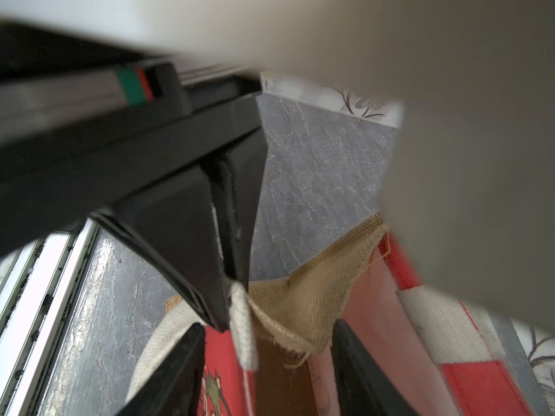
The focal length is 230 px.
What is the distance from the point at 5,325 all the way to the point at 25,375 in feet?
0.175

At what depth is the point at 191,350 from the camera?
8.0 cm

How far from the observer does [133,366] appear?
251 millimetres

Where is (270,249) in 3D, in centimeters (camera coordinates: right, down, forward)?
(-1.2, 5.9, 36.5)

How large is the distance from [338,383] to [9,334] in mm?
331

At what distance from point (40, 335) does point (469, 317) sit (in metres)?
0.386

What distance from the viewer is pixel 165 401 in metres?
0.061

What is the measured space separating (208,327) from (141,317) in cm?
22.1

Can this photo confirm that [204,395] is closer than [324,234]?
Yes

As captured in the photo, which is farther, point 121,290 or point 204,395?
point 121,290

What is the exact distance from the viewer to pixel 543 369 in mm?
442

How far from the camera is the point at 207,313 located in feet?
0.311

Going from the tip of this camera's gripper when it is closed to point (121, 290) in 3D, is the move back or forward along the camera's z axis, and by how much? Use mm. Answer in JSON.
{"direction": "forward", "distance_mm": 182}

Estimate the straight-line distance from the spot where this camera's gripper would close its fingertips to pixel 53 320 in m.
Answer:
0.287

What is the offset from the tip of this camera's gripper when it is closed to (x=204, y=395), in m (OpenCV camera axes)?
(-0.034, 0.042, 0.025)

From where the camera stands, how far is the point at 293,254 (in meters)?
0.373

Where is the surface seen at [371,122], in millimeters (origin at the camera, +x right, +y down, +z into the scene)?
(238, -206, 610)

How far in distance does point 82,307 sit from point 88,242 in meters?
0.074

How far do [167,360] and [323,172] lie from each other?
1.441 ft

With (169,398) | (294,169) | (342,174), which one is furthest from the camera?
(342,174)

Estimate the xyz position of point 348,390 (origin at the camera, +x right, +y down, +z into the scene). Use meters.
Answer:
(0.023, 0.056, 0.080)

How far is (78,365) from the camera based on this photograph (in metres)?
0.237

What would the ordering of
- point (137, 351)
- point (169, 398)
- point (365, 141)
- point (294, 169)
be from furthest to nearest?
point (365, 141) > point (294, 169) > point (137, 351) > point (169, 398)

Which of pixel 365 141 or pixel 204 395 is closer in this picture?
pixel 204 395

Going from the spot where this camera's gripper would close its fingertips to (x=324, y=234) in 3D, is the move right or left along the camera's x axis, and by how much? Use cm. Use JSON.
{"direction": "right", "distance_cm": 8.5}

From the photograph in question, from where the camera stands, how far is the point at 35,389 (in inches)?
8.68

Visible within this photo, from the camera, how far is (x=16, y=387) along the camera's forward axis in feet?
0.709
